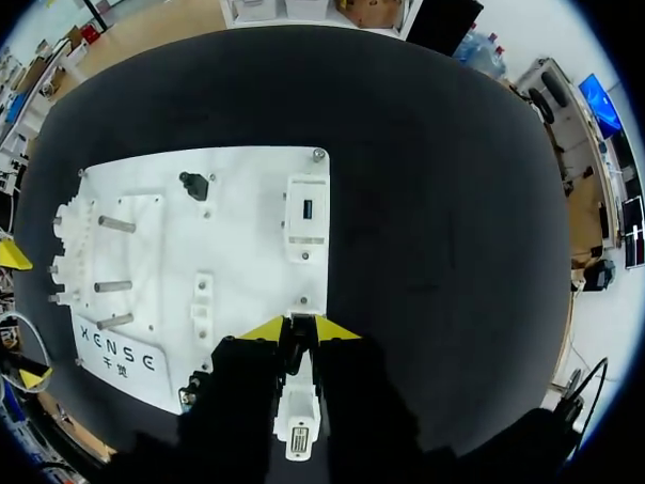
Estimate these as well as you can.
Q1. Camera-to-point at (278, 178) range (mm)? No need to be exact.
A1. 165

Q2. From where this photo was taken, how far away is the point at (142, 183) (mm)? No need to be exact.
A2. 154

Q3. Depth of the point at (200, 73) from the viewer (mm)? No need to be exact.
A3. 176

